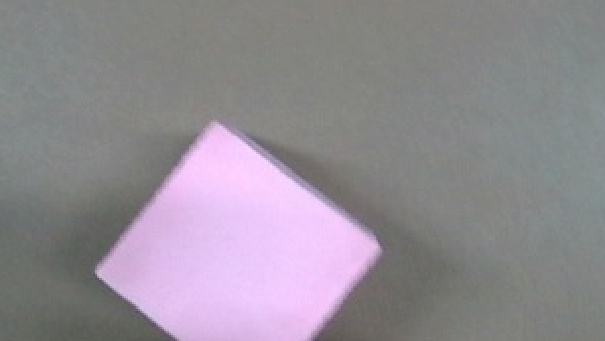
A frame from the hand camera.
will need to grip the pale pink block at x=240, y=260, how wide is it

roughly 0.063 m

How far back from the lens is the pale pink block at x=240, y=260?

About 0.233 m from the camera.

